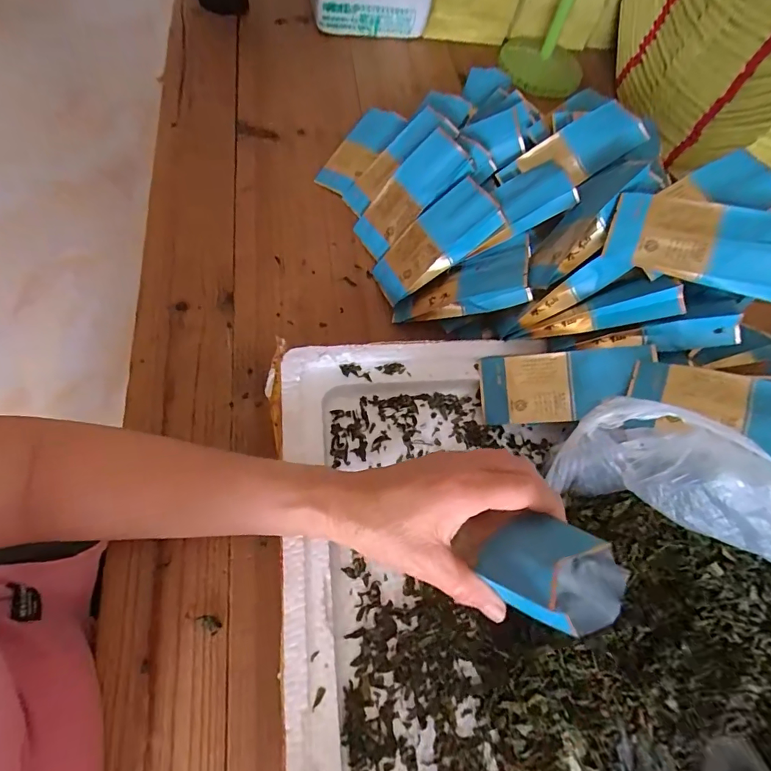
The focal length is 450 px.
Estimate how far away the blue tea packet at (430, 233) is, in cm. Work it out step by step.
Endpoints: (379, 287), (491, 196)
Physical span ≈ 13.8 cm
Span in the image = √((491 - 379)² + (287 - 196)²) = 144 px
Distance from the camera = focal length × physical span / span in the image = 450 × 13.8 / 144 = 43.1 cm
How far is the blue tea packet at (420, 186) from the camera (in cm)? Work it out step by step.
Endpoints: (459, 144), (361, 243)
Physical span ≈ 14.0 cm
Span in the image = √((459 - 361)² + (243 - 144)²) = 139 px
Distance from the camera = focal length × physical span / span in the image = 450 × 14.0 / 139 = 45.3 cm
